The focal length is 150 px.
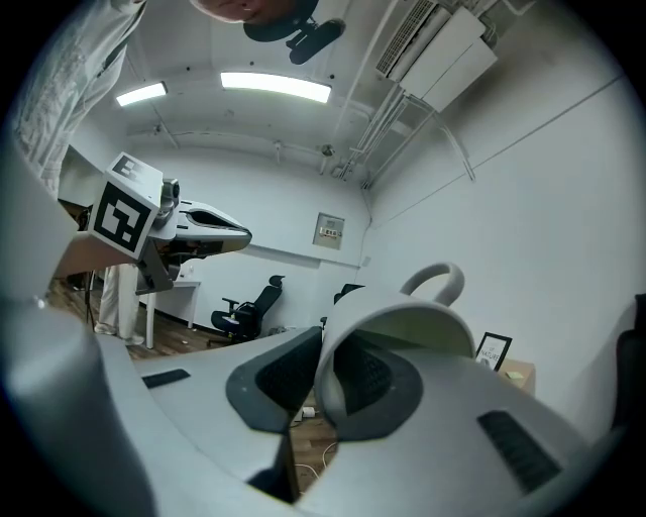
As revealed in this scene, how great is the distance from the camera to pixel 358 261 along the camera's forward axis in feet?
8.403

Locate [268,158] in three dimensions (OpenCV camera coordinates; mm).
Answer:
(-1015, -1770, 2451)

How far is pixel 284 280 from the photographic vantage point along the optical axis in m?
2.204

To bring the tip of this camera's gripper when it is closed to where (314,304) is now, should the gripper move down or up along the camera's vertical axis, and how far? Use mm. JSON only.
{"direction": "down", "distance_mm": 717}

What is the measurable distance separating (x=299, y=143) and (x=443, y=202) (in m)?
2.204

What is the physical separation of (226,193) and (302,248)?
157.0 cm

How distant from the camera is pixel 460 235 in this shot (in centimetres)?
98.8

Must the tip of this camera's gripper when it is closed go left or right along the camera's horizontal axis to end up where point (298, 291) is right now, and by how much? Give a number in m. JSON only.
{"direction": "left", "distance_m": 0.380}

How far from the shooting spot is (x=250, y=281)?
2073 millimetres

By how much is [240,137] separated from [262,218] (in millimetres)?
1520

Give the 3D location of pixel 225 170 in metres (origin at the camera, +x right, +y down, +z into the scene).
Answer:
(-1.724, -1.468, 2.198)

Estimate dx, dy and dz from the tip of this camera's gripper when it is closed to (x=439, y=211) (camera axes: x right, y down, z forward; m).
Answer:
(1.127, -0.464, 1.136)

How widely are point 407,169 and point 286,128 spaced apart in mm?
1931

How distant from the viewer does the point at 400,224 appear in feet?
6.066

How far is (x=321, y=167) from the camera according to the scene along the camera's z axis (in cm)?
248.3

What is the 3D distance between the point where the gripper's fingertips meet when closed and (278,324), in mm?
2282

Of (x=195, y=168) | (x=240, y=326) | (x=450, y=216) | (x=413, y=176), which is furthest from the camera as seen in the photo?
(x=195, y=168)

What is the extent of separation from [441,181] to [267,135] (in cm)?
252.5

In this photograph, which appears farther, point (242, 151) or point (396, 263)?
point (242, 151)

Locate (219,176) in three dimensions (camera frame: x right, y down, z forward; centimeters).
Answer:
(-180.2, -134.1, 215.8)

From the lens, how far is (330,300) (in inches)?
91.29

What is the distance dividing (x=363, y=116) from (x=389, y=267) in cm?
206.5

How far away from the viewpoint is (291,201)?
2.420m

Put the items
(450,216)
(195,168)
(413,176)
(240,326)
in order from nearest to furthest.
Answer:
(450,216) < (240,326) < (413,176) < (195,168)

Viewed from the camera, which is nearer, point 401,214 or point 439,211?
point 439,211

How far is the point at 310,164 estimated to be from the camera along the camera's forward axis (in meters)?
2.599

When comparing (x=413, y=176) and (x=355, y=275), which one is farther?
(x=355, y=275)
